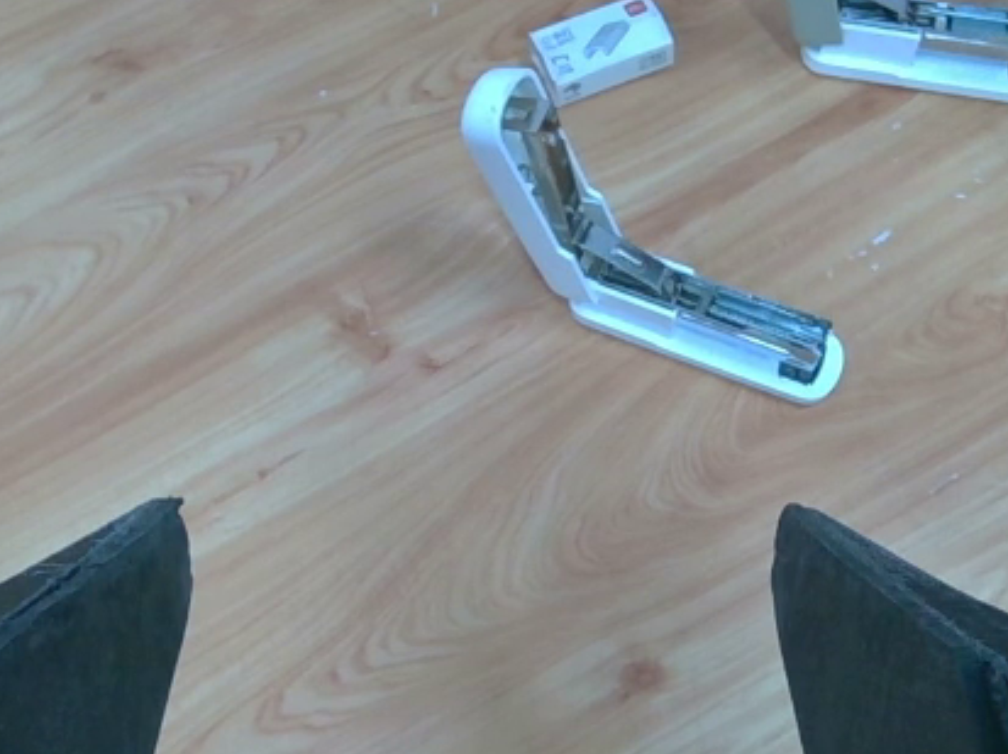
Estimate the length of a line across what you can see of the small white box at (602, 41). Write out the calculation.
True span: about 3.5 cm
Opposite edges: (591, 10), (618, 83)
Apparent span = sqrt((618 - 591)^2 + (83 - 10)^2) = 78 px
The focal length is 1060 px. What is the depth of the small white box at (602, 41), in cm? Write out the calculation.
Distance = focal length * true span / apparent span = 1060 * 3.5 / 78 = 47.6 cm
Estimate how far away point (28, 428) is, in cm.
41.5
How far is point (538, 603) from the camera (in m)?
0.377
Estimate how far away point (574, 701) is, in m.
0.364
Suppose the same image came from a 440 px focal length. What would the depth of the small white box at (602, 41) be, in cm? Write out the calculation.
Distance = focal length * true span / apparent span = 440 * 3.5 / 78 = 19.7 cm
